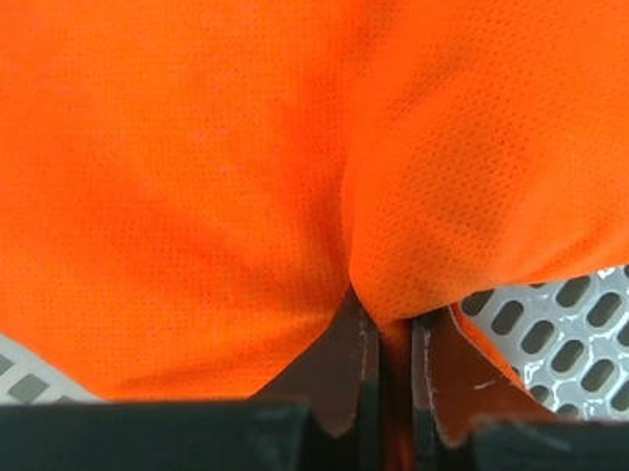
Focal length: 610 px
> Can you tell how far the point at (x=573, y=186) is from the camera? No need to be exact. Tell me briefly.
It's about 117 mm away.
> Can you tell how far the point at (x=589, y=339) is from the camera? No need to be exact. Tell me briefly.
It's about 151 mm away.
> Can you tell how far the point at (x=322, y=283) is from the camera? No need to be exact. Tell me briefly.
It's about 141 mm away.
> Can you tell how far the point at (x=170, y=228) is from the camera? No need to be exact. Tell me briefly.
It's about 145 mm away.
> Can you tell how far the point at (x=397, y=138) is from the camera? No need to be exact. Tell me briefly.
It's about 120 mm away.
